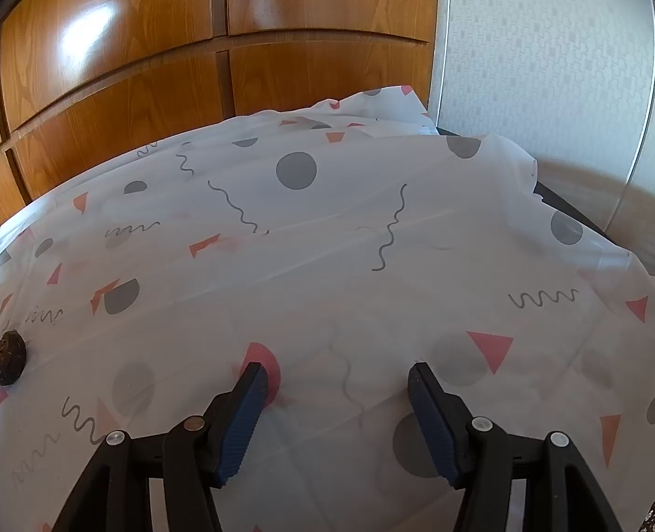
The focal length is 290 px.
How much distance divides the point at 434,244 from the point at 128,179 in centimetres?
31.5

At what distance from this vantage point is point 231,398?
0.09 m

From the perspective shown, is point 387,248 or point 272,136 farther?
point 272,136

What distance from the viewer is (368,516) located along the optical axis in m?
0.07

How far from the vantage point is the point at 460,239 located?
0.19 meters

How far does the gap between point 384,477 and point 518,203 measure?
0.21m

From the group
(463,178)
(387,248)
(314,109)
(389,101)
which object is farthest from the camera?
(314,109)

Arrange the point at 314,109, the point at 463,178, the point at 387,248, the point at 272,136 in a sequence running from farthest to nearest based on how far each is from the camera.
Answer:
the point at 314,109
the point at 272,136
the point at 463,178
the point at 387,248

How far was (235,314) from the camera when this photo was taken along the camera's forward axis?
0.14 metres

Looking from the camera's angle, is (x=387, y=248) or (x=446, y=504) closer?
(x=446, y=504)

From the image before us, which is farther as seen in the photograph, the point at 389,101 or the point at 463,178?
the point at 389,101

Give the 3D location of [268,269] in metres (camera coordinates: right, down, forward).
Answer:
(-0.035, 0.002, 0.168)

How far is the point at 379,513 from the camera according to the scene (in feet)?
0.23

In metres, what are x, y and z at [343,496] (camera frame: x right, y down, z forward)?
(0.005, 0.082, 0.078)

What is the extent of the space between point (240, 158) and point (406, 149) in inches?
6.56

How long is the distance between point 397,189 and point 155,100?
36.8 centimetres

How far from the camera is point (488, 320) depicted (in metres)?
0.14

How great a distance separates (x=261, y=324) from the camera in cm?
13.8

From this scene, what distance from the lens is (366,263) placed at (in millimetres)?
169

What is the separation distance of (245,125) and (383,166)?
26.6 cm

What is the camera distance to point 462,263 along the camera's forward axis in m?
0.17

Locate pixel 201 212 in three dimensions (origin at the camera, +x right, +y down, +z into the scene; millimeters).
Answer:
(-106, -46, 221)

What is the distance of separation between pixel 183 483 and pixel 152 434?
69 millimetres
